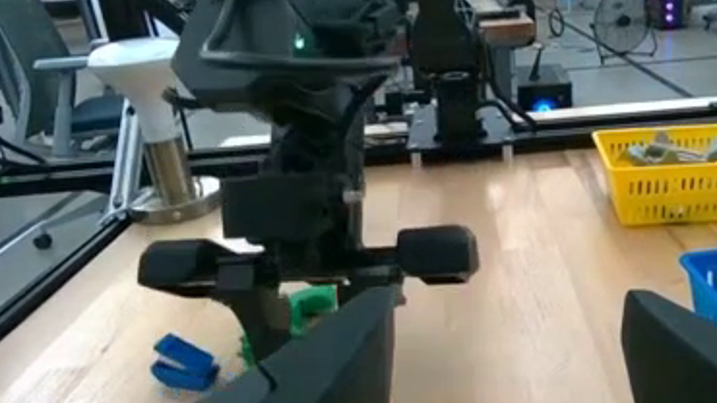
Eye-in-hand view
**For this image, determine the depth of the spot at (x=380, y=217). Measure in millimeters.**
approx. 625 mm

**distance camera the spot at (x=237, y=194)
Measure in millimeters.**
approx. 326 mm

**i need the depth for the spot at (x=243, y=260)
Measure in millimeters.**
approx. 364 mm

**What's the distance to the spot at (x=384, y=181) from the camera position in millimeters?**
approx. 723 mm

